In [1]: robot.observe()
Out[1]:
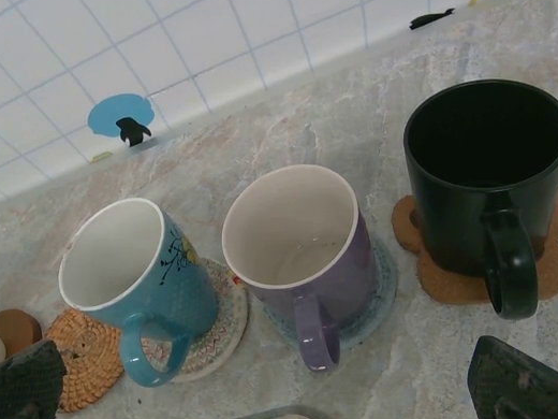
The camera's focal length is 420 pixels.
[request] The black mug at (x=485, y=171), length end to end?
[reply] 5 inches.
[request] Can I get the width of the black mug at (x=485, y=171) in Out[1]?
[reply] 3 inches.
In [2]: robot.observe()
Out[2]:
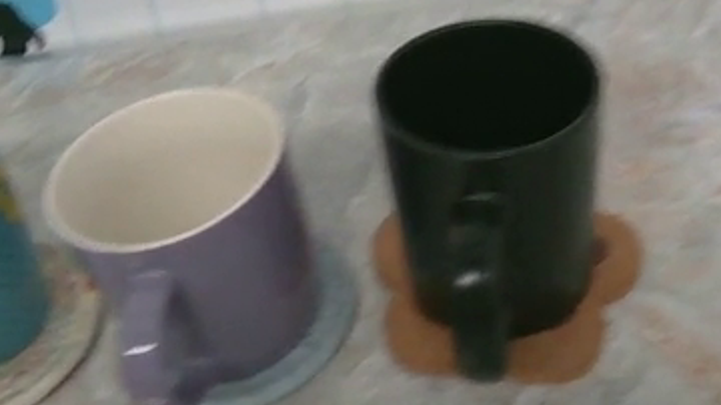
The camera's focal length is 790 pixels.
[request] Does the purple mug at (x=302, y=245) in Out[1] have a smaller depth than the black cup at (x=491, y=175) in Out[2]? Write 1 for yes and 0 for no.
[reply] 0
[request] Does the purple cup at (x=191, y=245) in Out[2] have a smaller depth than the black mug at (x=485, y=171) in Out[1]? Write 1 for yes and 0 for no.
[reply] 1
